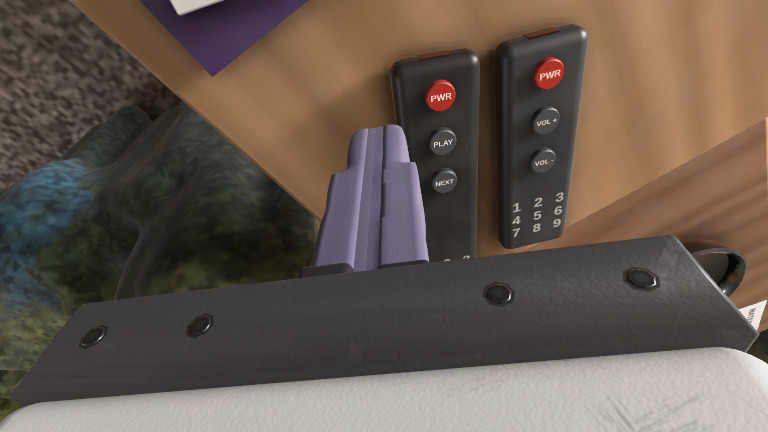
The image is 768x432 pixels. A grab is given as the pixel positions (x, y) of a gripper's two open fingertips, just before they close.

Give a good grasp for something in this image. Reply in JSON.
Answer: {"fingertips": [[477, 163], [582, 137]]}

